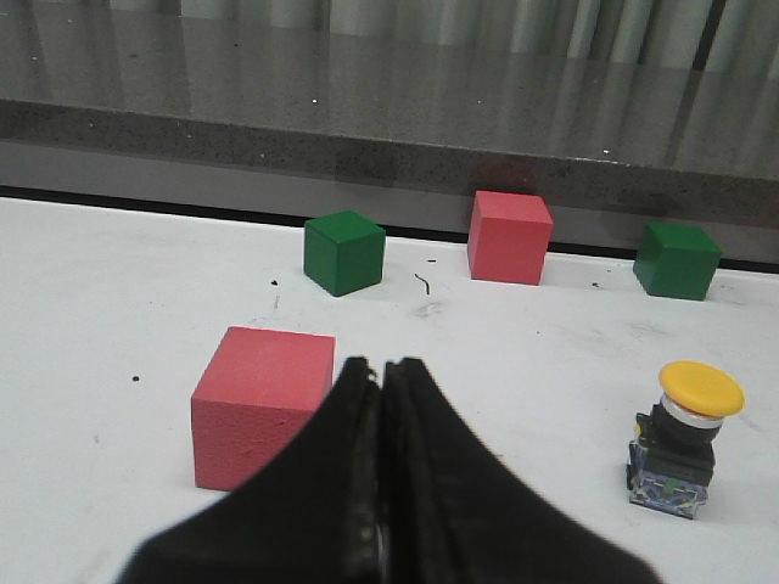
[request] The pink cube at [509, 236]: how wide? Round it.
[reply] 7 cm
[request] Based on this photo, what's the distance between the pink cube at [509, 236] and the yellow cap at [704, 389]? Round it.
[reply] 23 cm
